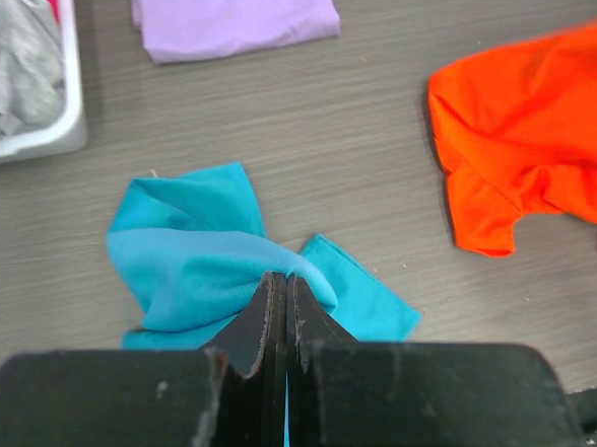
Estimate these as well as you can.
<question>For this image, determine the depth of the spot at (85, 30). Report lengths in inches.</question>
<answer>19.4 inches</answer>
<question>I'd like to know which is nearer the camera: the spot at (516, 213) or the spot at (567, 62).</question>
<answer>The spot at (567, 62)</answer>
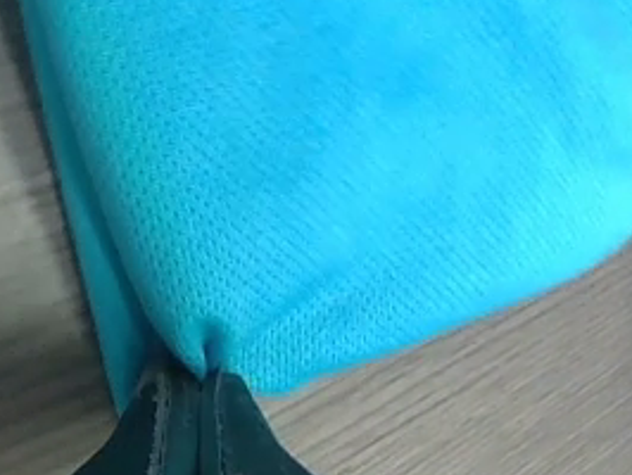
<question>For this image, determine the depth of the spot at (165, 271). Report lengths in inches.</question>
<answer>5.3 inches</answer>
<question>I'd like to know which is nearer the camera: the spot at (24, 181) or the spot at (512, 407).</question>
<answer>The spot at (24, 181)</answer>
